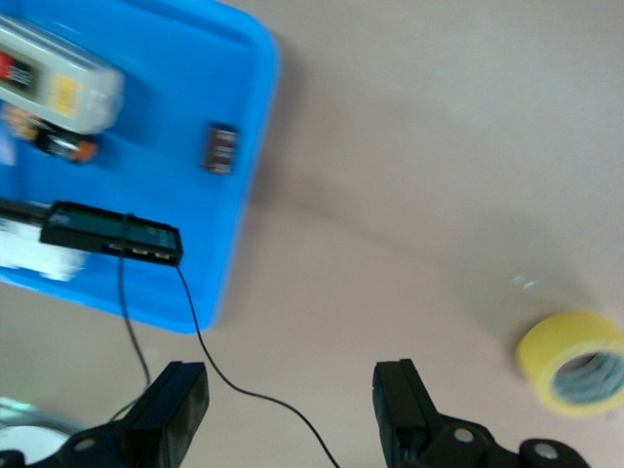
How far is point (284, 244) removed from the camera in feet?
1.332

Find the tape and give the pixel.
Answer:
[574, 364]

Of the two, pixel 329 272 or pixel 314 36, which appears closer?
pixel 314 36

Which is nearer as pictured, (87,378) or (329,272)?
(329,272)

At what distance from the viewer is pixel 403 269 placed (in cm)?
41.0

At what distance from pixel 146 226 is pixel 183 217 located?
0.360 ft

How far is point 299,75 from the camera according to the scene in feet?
1.095

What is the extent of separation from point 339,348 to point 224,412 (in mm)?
201

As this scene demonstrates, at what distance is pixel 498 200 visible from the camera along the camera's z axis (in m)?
0.371

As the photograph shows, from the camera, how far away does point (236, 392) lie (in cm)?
50.5

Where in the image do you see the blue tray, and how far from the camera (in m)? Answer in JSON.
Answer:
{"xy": [235, 224], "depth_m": 0.367}

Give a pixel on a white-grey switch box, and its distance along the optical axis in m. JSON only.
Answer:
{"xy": [58, 79], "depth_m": 0.297}

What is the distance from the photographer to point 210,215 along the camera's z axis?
39.5 cm

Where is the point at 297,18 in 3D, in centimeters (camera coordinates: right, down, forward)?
(-1.4, -18.5, 31.5)

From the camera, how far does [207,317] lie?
0.415m

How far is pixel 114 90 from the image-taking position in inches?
13.13

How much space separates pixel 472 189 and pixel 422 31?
0.151 metres

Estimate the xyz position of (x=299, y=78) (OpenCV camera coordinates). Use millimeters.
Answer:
(-14, -142, 335)

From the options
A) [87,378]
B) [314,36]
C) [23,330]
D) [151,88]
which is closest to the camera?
[314,36]

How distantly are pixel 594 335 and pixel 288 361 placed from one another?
335mm
